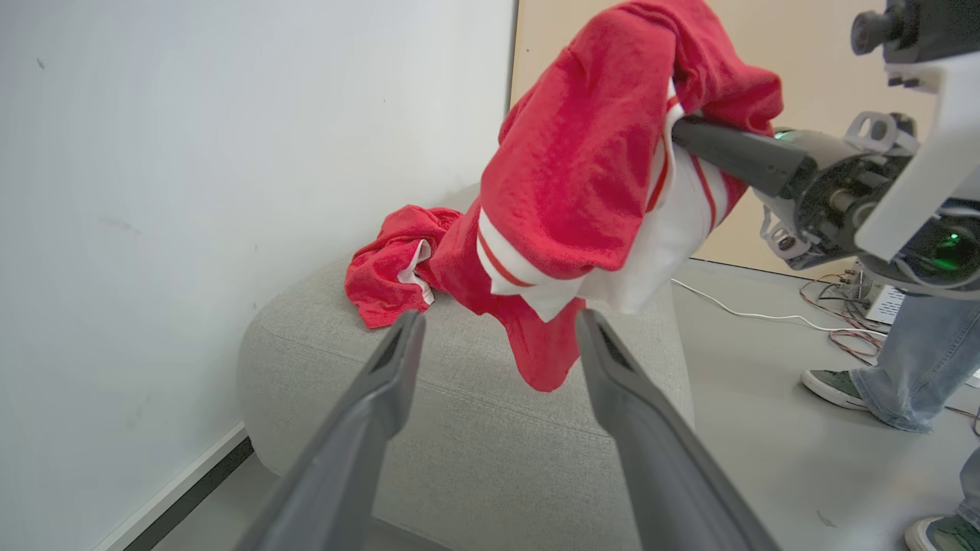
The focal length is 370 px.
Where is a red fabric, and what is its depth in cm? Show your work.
Location: (383, 297)
Edge pixels: (373, 327), (417, 206)
Size in the image = sqrt((417 - 373)^2 + (327 - 206)^2) = 129 px
True size ≈ 15.7 cm
Distance = focal length * true size / size in the image = 370 * 15.7 / 129 = 45.0 cm
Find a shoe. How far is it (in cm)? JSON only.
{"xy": [831, 385], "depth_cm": 83.9}
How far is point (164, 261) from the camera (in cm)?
44.8
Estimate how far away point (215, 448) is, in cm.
56.9
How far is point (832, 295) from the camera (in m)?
1.312
